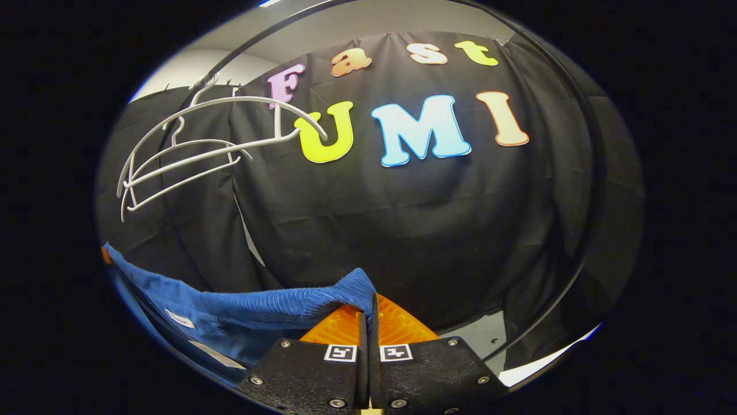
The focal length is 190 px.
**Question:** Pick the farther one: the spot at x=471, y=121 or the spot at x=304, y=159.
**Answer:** the spot at x=304, y=159

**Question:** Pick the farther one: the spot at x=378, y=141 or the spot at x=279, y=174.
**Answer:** the spot at x=279, y=174

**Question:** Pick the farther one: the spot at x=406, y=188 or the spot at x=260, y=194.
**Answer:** the spot at x=260, y=194

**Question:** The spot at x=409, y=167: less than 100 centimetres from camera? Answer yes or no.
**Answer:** yes

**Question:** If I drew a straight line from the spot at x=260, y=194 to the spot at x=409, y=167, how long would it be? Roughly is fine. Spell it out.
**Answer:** eighty-one centimetres

